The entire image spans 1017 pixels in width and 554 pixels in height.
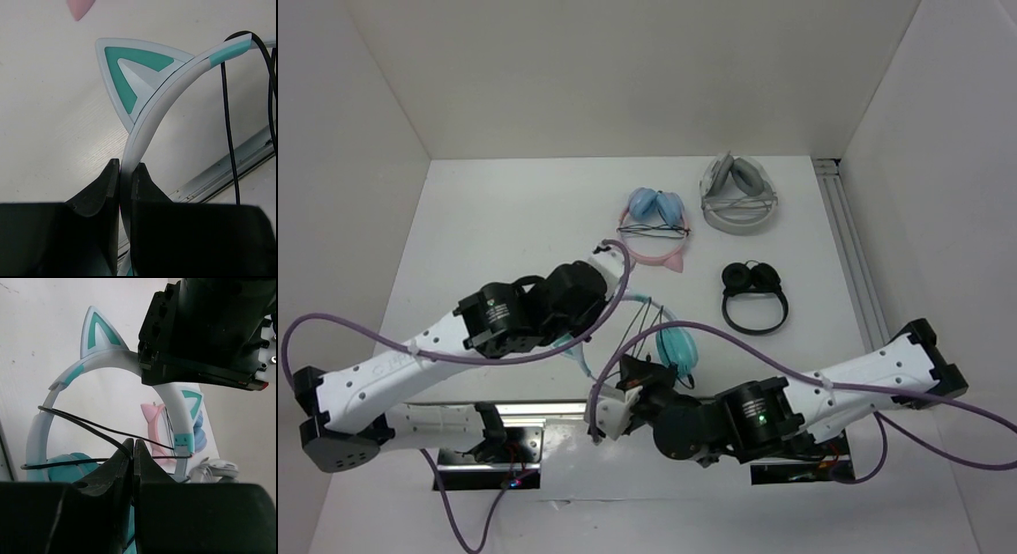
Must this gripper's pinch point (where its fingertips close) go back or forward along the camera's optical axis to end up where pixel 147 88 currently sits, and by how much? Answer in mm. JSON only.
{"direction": "back", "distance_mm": 30}

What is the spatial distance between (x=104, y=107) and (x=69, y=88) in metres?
0.073

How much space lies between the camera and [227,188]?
0.363 m

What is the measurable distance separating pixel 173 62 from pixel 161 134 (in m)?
0.262

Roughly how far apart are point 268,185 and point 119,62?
337 millimetres

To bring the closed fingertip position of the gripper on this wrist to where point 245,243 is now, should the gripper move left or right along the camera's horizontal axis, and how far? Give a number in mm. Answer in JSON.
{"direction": "right", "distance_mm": 21}

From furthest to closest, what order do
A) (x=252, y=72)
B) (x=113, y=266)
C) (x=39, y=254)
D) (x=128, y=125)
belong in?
(x=252, y=72) > (x=128, y=125) > (x=113, y=266) > (x=39, y=254)

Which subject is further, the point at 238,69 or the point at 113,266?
the point at 238,69

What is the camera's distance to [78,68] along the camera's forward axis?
0.391m

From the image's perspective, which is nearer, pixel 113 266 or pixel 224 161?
pixel 113 266

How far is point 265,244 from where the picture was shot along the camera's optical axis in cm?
3.0

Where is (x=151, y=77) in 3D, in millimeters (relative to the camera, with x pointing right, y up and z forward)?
(7, 31, 119)

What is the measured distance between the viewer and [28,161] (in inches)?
16.47

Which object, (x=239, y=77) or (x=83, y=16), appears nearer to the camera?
(x=239, y=77)

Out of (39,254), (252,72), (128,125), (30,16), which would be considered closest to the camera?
(39,254)

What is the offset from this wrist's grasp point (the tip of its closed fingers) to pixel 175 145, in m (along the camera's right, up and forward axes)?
(0.069, 0.005, 0.224)

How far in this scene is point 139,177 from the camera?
0.351 ft

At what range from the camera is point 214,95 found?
358 millimetres

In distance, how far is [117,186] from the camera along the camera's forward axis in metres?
0.102

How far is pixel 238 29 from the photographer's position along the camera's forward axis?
34.6 cm

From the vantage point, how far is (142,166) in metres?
0.128

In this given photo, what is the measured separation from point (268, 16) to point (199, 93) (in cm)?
15.0

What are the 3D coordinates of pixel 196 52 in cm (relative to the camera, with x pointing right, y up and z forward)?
(9.2, 13.6, 35.8)

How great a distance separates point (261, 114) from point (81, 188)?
325mm

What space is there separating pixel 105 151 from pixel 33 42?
234 millimetres

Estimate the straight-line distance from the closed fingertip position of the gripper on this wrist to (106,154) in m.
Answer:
0.249

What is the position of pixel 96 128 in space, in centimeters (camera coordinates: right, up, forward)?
(-7.1, 1.7, 39.3)
